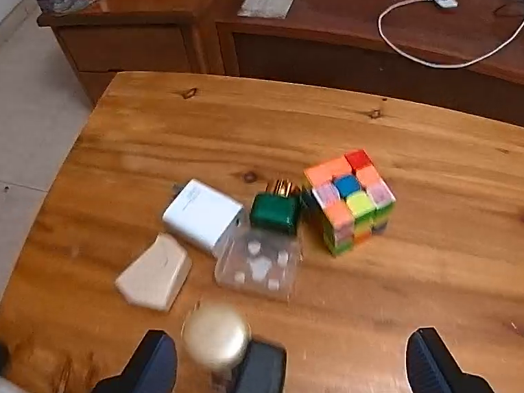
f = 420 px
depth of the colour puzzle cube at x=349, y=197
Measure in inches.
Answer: The camera is 12.2 inches from the colour puzzle cube at x=349, y=197.
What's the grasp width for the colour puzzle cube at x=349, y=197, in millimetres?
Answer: roughly 58 millimetres
